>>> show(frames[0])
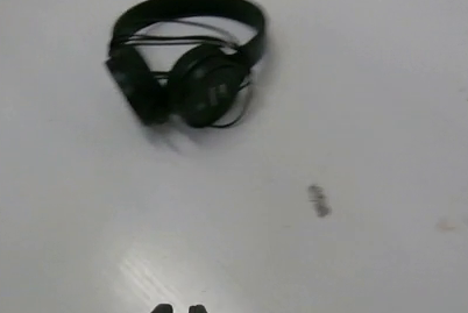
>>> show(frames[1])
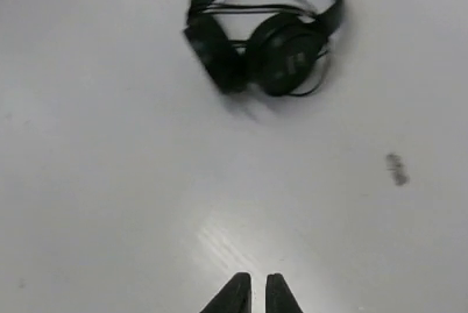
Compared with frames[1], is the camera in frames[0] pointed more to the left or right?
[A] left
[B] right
B

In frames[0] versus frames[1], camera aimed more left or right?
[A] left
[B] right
B

